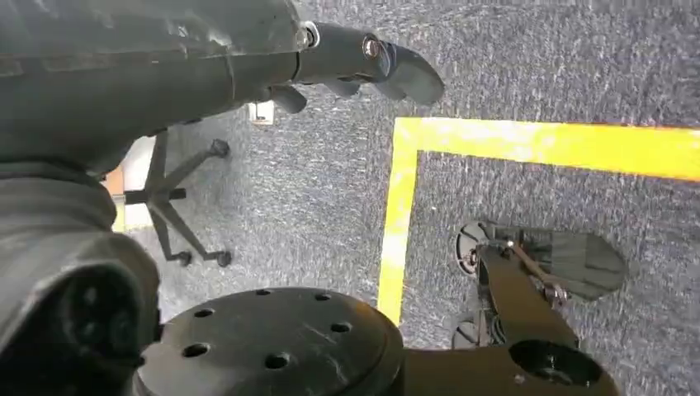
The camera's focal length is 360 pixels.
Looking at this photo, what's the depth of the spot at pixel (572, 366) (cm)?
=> 20.7cm
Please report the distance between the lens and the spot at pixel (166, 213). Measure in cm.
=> 117.3cm
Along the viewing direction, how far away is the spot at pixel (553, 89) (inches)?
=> 19.0in
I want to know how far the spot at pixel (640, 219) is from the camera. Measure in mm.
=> 434mm
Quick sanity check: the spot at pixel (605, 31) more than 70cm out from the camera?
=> no
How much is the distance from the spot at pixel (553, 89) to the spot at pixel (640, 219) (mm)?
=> 200mm
